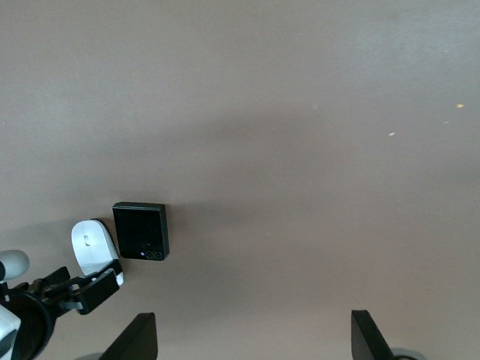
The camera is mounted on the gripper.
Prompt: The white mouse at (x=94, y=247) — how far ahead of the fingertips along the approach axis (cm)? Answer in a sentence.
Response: Counting only the direction the gripper points, the white mouse at (x=94, y=247) is ahead of the jaw tips by 30.9 centimeters.

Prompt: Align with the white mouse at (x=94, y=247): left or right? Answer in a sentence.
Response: In this image, the white mouse at (x=94, y=247) sits on the gripper's left.

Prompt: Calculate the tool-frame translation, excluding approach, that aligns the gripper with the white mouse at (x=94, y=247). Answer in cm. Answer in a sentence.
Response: To center the white mouse at (x=94, y=247) on the tool axis, the gripper moves 24.8 centimeters left and 4.9 centimeters down.

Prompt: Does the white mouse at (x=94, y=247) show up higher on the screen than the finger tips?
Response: Yes.

